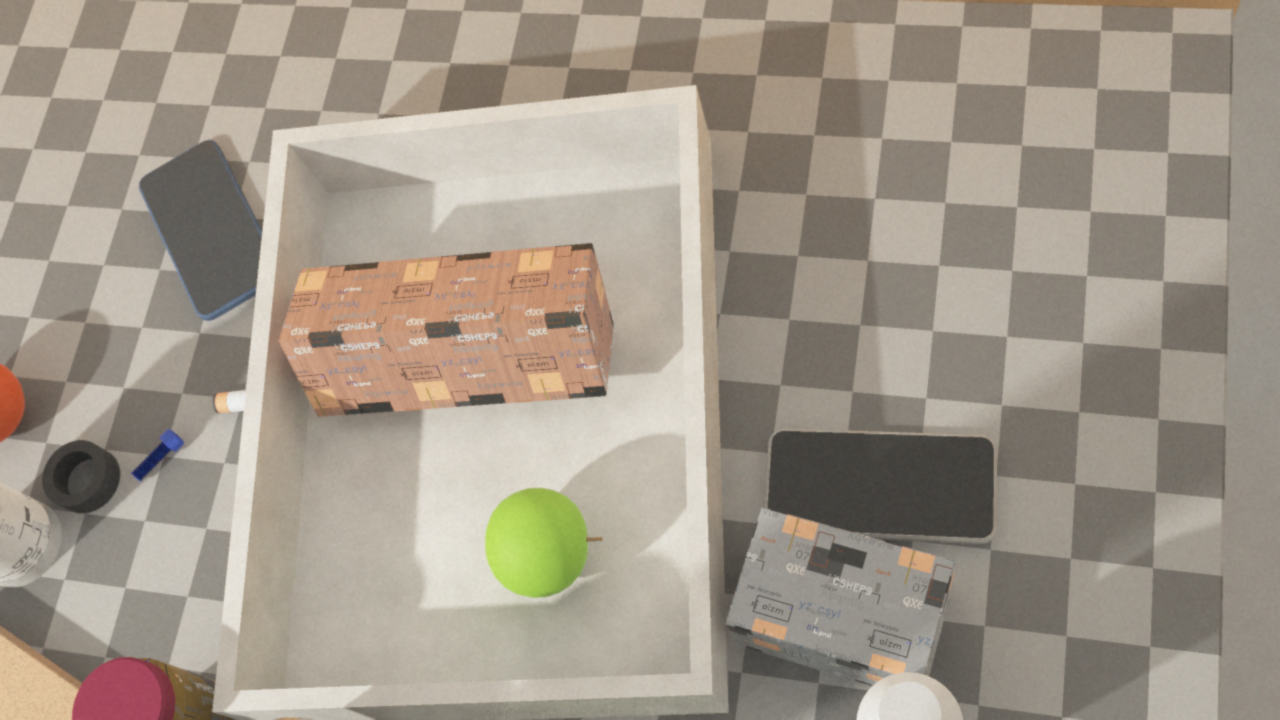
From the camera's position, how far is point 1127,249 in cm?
91.5

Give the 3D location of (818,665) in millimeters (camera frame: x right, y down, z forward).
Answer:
(107, 182, 835)

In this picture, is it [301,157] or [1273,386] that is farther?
[1273,386]

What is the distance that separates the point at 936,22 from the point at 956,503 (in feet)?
1.181

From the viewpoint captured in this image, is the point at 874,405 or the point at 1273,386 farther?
the point at 1273,386

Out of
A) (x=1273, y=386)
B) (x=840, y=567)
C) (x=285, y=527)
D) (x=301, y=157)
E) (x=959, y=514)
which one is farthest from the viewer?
(x=1273, y=386)

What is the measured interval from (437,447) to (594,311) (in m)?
0.151

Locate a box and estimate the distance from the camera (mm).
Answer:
[451,331], 878 mm

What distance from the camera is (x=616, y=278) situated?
972 mm

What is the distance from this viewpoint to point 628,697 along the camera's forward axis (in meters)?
0.792

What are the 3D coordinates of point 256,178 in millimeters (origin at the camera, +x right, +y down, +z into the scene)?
(-291, -138, 1062)

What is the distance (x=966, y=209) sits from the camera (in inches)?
37.27

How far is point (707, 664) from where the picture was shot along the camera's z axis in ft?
2.592

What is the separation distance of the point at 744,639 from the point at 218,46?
64.2 centimetres

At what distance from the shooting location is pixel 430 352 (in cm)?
89.3

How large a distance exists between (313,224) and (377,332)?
16.7cm

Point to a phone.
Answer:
[887,483]

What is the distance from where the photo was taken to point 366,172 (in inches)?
39.91

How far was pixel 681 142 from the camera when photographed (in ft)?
3.015
